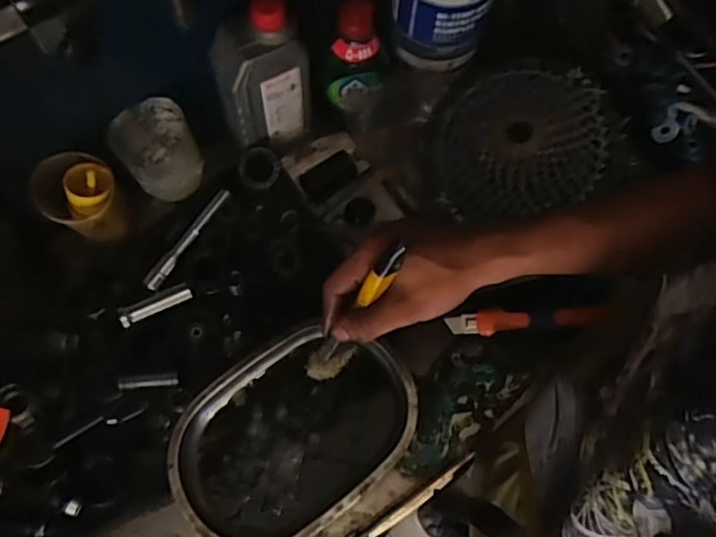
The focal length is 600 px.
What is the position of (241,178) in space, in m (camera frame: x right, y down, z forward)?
(-0.121, -0.093, 0.622)

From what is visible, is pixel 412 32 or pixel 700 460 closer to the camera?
pixel 700 460

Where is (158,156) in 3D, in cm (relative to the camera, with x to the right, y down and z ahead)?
(-20.8, -11.7, 62.5)

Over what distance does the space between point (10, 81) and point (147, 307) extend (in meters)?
0.235

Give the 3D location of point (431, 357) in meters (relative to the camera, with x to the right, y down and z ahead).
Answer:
(0.070, 0.084, 0.571)

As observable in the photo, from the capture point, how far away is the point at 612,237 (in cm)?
43.3

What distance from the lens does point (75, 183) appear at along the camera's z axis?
20.70 inches

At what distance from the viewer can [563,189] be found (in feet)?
1.960

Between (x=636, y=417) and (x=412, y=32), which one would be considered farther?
(x=412, y=32)

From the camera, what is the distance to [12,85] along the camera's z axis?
53.9cm

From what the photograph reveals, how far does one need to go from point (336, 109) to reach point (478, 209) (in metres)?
0.185

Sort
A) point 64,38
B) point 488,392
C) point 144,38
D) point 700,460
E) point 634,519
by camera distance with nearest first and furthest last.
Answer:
point 700,460, point 634,519, point 64,38, point 144,38, point 488,392

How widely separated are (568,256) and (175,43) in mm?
363

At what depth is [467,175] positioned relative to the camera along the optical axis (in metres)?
0.617

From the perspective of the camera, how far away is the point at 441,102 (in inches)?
25.46

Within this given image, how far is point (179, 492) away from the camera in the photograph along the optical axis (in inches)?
19.77

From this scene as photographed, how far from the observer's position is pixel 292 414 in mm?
548

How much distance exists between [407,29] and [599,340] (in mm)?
349

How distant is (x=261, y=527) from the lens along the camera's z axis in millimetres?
503

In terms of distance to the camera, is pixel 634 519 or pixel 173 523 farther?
pixel 173 523

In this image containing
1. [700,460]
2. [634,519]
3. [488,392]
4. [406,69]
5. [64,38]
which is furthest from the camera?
[406,69]

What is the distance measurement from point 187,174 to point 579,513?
0.472 m

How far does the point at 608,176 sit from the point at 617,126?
0.053 metres
